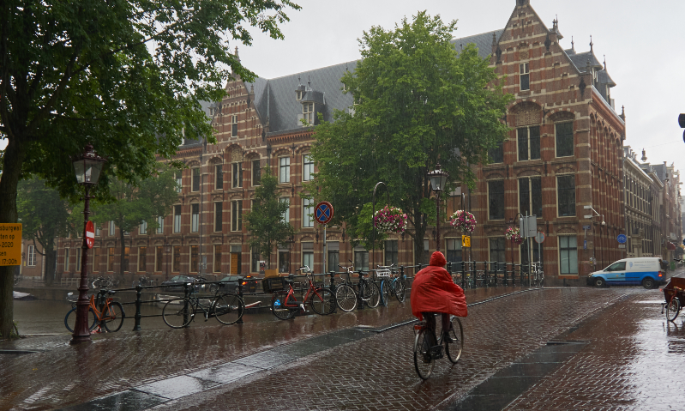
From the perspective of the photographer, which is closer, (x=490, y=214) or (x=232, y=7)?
(x=232, y=7)

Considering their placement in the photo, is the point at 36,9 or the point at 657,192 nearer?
the point at 36,9

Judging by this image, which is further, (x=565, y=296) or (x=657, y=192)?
(x=657, y=192)

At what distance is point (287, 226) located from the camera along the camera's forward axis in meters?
36.4

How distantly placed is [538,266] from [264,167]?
2146 cm

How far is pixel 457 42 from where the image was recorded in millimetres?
39373

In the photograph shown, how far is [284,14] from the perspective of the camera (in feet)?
44.4

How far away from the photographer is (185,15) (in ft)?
40.4

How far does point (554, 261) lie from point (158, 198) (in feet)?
98.1

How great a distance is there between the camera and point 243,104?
44.6 meters

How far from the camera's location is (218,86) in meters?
13.1

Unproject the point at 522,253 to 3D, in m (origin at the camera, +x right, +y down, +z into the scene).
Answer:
(11.19, 2.98, 31.92)

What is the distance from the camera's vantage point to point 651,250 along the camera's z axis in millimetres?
51313

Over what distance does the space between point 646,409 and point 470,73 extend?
21.3 metres

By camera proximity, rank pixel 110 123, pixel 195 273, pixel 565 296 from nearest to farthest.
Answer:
pixel 110 123 → pixel 565 296 → pixel 195 273

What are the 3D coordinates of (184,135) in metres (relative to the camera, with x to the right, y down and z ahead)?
(-3.97, -1.77, 13.93)

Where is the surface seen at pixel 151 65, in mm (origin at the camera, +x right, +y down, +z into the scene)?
(-4218, -3100, 12336)

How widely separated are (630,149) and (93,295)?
161 ft

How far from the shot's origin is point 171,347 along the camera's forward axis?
9280 mm

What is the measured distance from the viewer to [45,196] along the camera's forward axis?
132 ft

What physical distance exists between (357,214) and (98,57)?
1576 centimetres

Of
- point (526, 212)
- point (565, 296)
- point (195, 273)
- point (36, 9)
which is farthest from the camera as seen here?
point (195, 273)

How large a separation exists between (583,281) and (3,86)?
28.2 m
